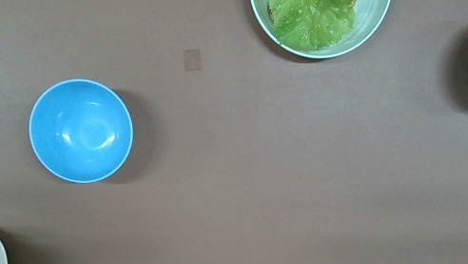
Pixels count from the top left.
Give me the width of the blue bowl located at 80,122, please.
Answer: 132 mm.
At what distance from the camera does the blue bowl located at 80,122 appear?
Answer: 525 mm.
